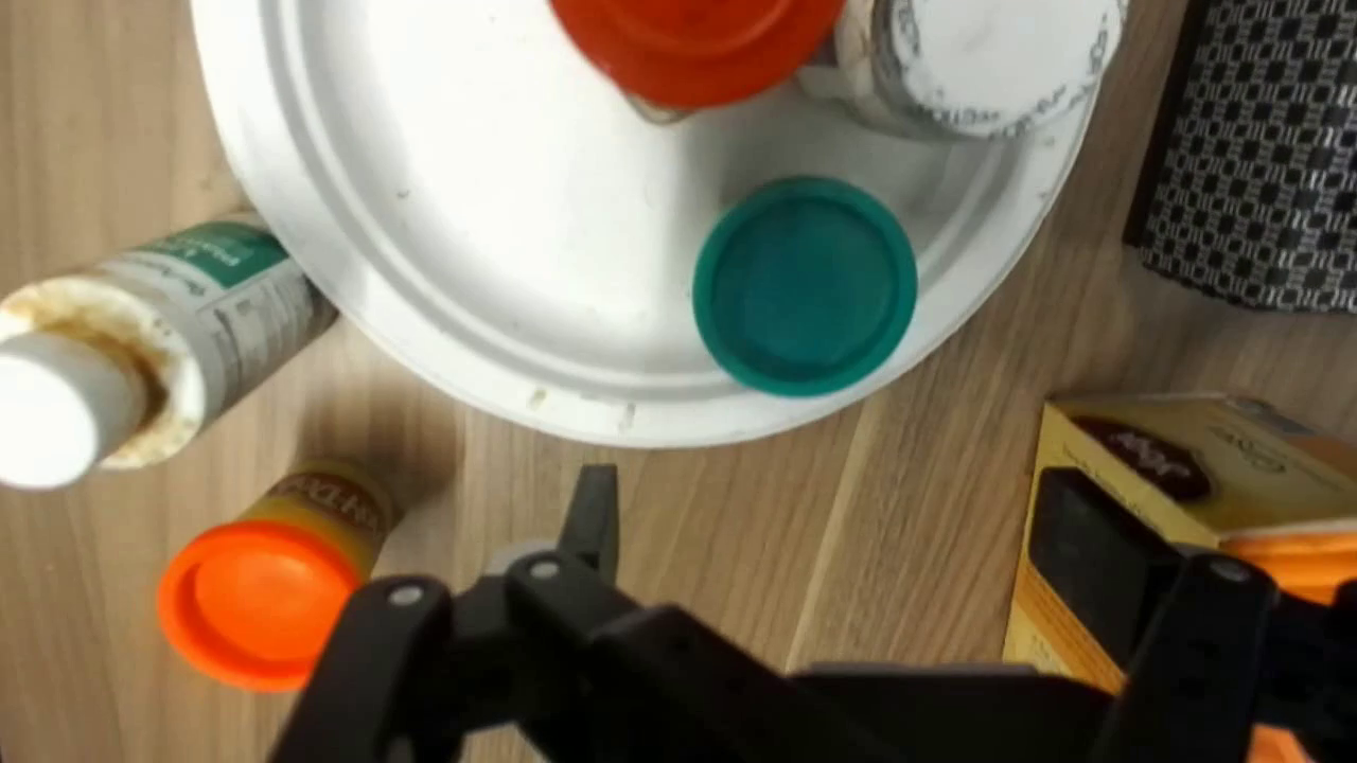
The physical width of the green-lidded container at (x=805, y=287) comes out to 5 centimeters.
